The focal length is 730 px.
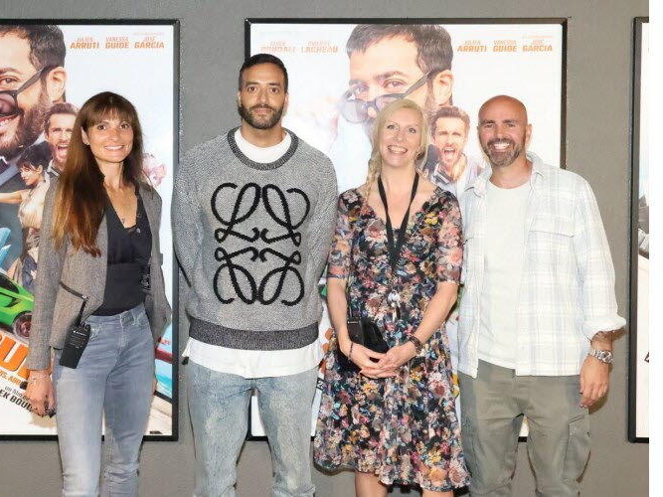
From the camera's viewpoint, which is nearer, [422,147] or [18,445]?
[422,147]

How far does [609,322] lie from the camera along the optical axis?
2.68m

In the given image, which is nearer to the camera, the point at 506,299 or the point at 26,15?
the point at 506,299

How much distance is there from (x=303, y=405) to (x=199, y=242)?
0.70 m

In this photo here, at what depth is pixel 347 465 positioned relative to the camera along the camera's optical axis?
2697 mm

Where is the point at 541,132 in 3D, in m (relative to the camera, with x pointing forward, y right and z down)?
(3.35, 0.96, -0.53)

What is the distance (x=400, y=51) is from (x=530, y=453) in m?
1.82

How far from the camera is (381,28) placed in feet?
10.9

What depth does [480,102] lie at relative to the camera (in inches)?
131

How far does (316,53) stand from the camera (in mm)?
3308

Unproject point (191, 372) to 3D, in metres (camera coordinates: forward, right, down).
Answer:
(2.62, -0.51, 0.45)

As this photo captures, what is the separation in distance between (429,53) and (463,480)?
1.86 metres

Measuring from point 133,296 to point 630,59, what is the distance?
248 centimetres

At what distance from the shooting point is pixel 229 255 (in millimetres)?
2544

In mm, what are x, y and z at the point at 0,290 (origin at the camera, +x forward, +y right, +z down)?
(3337, -1537, 196)

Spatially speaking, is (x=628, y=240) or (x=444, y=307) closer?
(x=444, y=307)

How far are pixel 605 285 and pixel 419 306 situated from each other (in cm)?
70

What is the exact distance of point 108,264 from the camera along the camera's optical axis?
98.2 inches

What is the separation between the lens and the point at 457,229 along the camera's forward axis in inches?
107

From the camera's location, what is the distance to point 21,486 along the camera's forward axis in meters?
3.39

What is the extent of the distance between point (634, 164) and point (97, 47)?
2.53 m
